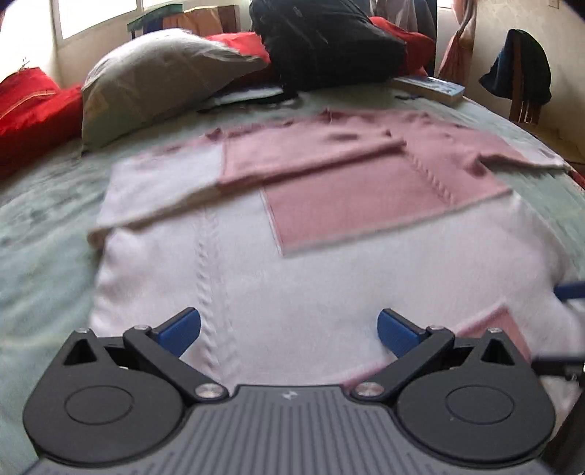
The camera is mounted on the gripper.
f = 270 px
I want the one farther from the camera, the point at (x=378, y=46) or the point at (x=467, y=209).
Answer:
the point at (x=378, y=46)
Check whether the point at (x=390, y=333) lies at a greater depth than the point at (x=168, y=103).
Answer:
no
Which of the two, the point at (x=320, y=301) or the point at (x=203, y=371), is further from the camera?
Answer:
the point at (x=320, y=301)
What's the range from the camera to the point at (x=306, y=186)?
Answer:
25 cm
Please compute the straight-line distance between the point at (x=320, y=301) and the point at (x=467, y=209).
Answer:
18 cm
